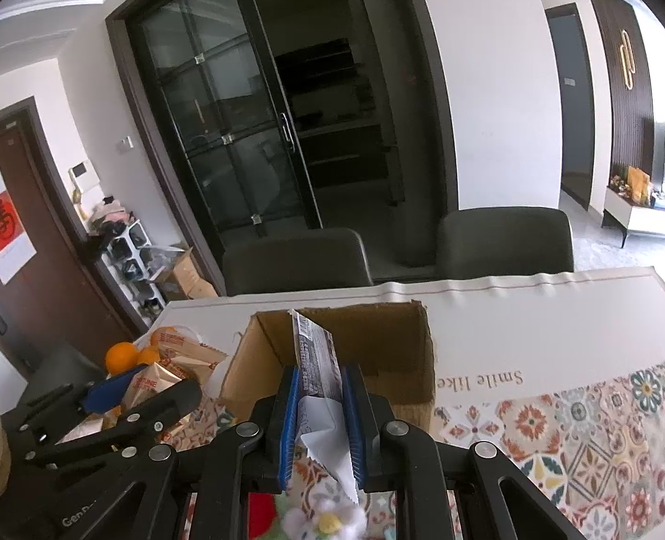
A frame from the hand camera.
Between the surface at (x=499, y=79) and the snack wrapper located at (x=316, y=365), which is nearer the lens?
the snack wrapper located at (x=316, y=365)
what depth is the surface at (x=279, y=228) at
approximately 1.69 m
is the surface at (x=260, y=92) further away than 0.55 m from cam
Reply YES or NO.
YES
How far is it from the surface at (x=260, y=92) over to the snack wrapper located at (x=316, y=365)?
approximately 1.49 m
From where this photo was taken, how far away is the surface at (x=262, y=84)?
approximately 1.20 m
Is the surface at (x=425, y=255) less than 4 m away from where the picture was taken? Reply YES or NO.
YES
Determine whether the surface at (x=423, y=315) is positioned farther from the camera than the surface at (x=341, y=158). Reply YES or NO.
NO
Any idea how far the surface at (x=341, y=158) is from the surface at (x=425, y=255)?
approximately 1.76 m
